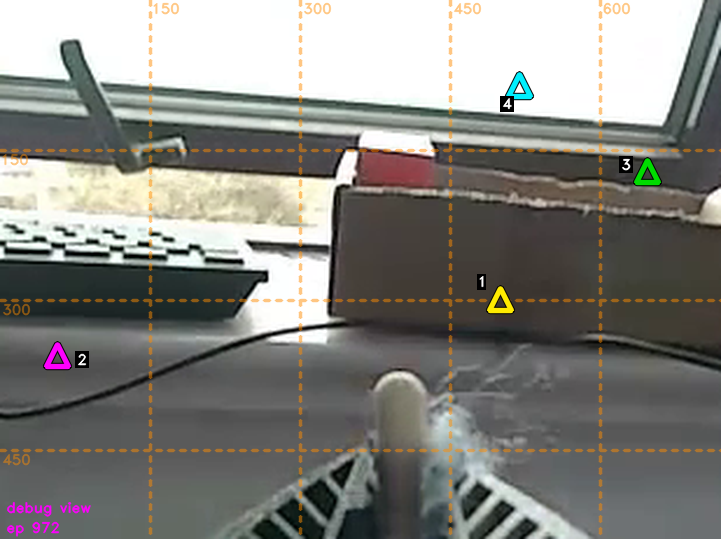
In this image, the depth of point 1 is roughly 37.6 cm.
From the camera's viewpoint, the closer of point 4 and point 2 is point 2.
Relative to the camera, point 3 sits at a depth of 84.0 cm.
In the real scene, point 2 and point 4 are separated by 54.6 cm, point to point.
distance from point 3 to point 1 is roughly 50.6 cm
